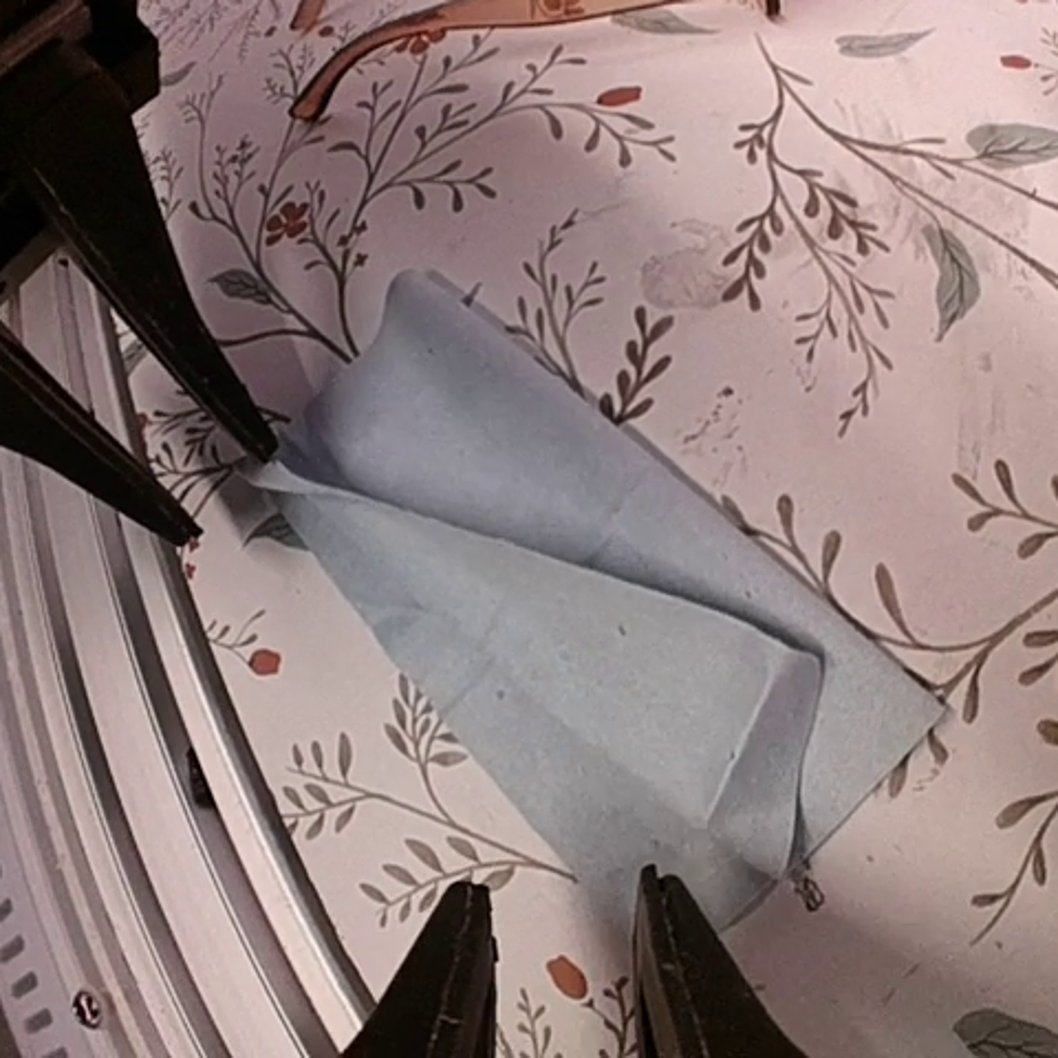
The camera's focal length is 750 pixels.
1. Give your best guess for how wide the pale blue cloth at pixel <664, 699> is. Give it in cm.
roughly 6.0 cm
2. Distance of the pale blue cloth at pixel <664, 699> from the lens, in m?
0.119 m from the camera.
